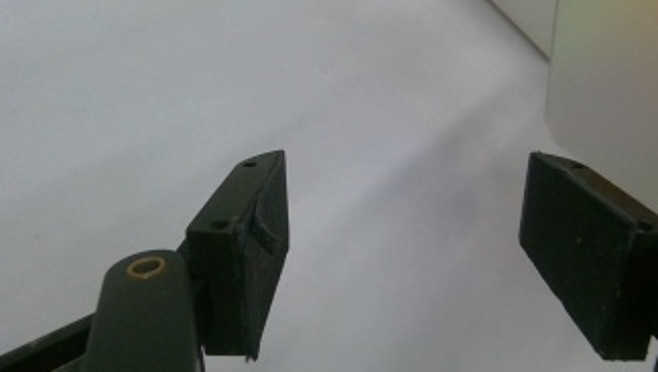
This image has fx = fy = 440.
The camera's distance to the surface at (297, 17) comes out to 10 inches.
The nearer to the camera, of the surface at (234, 230) and the surface at (124, 147), is the surface at (234, 230).
Behind the surface at (63, 145), at a greater camera distance, sits the surface at (380, 23), by 4 inches.
The picture puts the surface at (220, 214) at a depth of 3 inches.
A string stretched from the surface at (220, 214) to the surface at (297, 17) would measure 8 inches.
